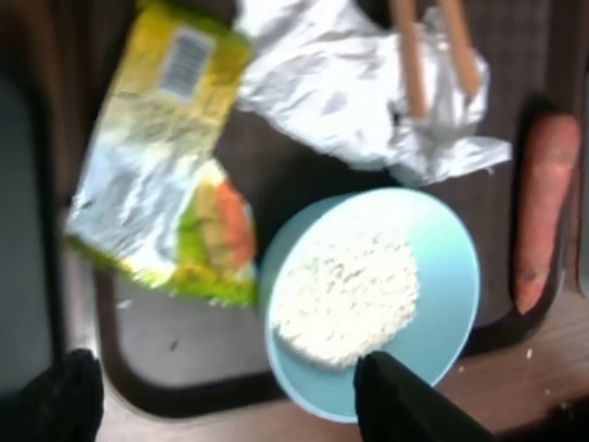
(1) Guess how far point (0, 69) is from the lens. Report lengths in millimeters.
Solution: ~197 mm
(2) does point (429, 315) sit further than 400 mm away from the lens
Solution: no
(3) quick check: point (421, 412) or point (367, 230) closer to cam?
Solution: point (421, 412)
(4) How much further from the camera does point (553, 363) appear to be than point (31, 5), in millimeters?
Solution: ~195 mm
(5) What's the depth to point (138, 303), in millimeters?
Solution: ~245 mm
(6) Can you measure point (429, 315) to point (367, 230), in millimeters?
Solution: ~60 mm
